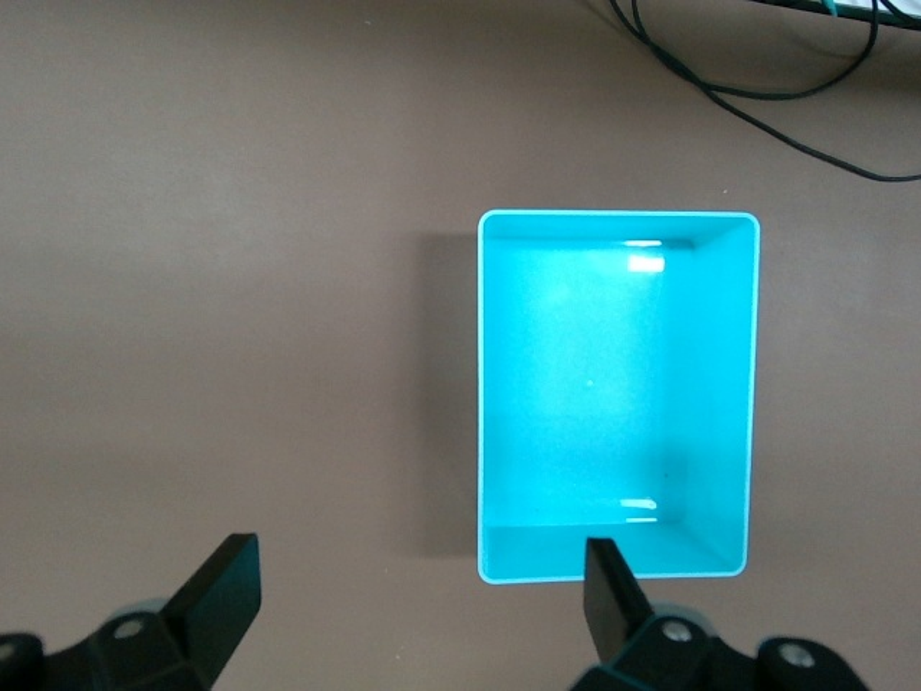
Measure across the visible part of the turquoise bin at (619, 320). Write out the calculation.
Real size ~ 25.0 cm
Edges: (479, 396), (751, 396)
Size in pixels = 751 - 479 = 272 px
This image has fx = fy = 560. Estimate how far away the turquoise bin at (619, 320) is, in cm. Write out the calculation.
Distance from the camera = focal length * real size / size in pixels = 560 * 25.0 / 272 = 51.5 cm
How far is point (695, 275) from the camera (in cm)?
56.2
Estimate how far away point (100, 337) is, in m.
0.548
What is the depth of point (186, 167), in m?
0.540
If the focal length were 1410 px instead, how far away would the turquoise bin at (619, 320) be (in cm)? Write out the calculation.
Distance from the camera = focal length * real size / size in pixels = 1410 * 25.0 / 272 = 129.6 cm
